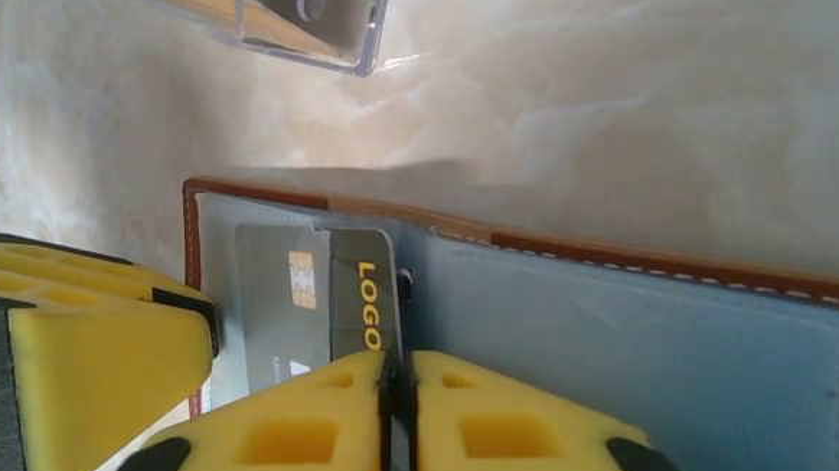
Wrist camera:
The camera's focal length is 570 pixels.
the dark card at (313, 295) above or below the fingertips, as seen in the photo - above
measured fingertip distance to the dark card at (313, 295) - 0.8 inches
